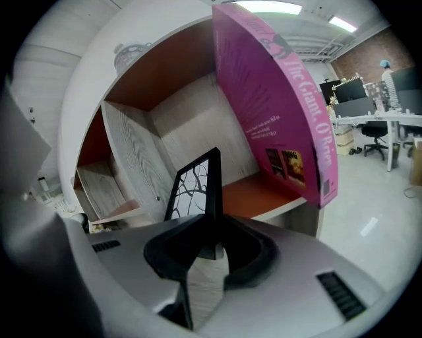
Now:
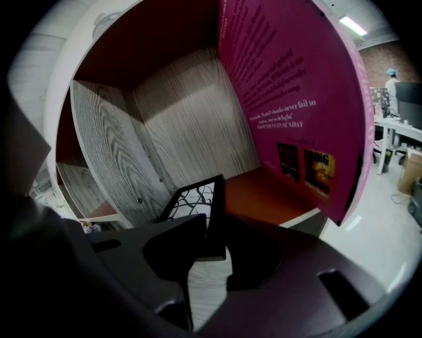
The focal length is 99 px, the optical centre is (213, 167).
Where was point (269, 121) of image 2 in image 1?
[257, 132]
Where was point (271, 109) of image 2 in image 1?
[257, 124]
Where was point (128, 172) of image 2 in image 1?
[150, 176]
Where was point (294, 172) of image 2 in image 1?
[280, 170]
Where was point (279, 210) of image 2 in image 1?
[270, 201]
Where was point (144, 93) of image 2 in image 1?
[160, 113]
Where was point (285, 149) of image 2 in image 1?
[271, 153]
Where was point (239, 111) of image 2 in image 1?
[237, 126]
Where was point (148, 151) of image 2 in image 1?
[164, 160]
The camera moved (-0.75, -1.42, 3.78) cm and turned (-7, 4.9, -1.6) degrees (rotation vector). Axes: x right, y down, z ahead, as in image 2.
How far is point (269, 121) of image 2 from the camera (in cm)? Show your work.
Same point in image 1: (257, 132)
Lens distortion: too large to triangulate
Depth ~ 10.3 cm
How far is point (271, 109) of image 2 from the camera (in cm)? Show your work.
Same point in image 1: (257, 124)
Lens distortion: too large to triangulate
Depth ~ 8.8 cm
